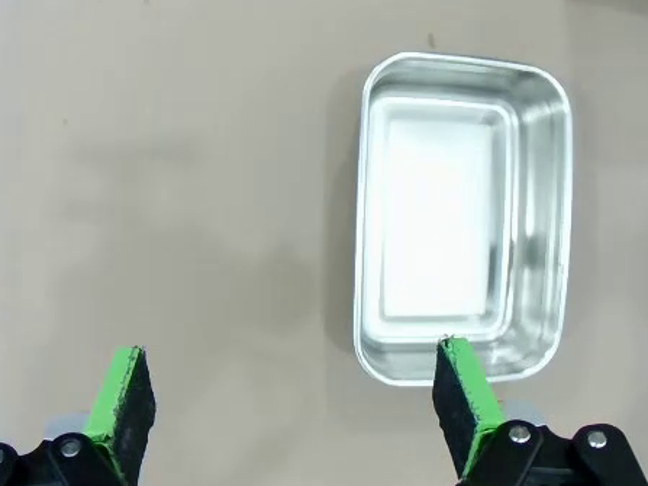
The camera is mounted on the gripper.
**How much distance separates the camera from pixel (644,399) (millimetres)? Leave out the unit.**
370

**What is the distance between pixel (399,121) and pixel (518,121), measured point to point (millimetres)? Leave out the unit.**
80

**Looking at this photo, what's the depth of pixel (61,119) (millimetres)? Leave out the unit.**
308

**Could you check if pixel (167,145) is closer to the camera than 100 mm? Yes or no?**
No.

